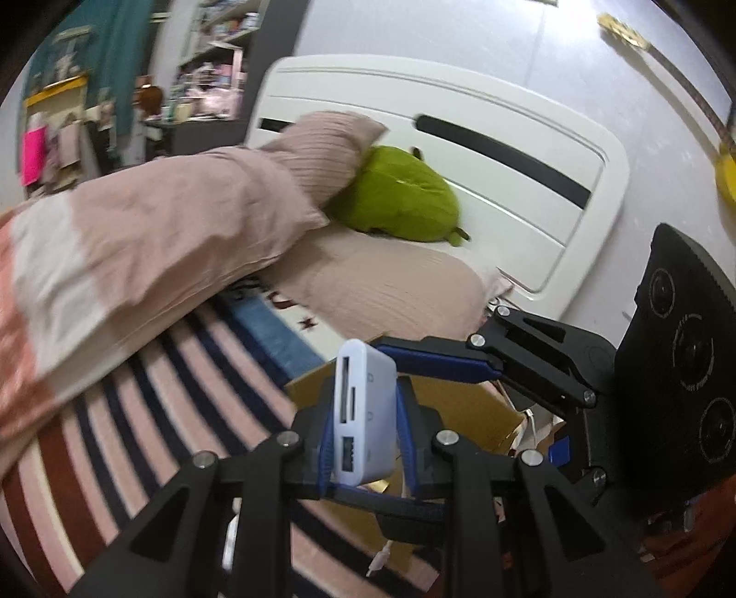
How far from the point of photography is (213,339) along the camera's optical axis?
44.3 centimetres

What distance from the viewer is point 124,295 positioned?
11.88 inches

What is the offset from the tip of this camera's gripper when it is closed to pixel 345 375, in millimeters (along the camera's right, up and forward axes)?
(-7, 12, -31)

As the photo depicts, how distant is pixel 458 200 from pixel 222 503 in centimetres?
79.0

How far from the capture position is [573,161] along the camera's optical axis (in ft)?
1.576

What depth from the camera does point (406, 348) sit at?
0.399ft

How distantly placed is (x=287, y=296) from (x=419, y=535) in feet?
1.754

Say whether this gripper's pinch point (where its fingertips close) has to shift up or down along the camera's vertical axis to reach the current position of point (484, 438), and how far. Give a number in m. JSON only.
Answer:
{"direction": "down", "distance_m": 0.105}

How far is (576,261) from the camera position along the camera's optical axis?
1.835 feet

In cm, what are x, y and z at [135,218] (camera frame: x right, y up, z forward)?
(-38.7, 15.6, 33.5)

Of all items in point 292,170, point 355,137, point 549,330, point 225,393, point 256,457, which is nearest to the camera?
point 256,457

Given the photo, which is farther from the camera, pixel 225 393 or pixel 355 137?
pixel 355 137

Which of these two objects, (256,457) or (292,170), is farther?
(292,170)

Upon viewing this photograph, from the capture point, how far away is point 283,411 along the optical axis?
38.0 cm

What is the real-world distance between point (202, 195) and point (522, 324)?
1.632 feet

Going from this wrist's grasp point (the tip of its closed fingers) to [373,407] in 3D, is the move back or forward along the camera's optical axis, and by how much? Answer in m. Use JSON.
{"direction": "back", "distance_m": 0.035}

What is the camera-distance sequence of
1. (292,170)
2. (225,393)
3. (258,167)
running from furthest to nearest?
(292,170), (258,167), (225,393)

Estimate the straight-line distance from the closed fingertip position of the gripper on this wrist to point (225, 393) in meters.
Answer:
0.335

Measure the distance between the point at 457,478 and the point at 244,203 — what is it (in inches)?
19.85

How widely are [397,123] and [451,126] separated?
17.5 centimetres

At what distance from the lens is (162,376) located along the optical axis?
35.7 cm

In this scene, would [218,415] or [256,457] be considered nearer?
[256,457]

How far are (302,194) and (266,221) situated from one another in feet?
0.266

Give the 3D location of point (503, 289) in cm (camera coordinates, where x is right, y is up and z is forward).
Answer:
(35.8, 5.8, 67.4)

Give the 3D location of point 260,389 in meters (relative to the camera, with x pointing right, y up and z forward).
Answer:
(-0.162, -0.119, 0.397)

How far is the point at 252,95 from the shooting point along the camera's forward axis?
98.7cm

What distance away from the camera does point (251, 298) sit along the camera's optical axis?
543 mm
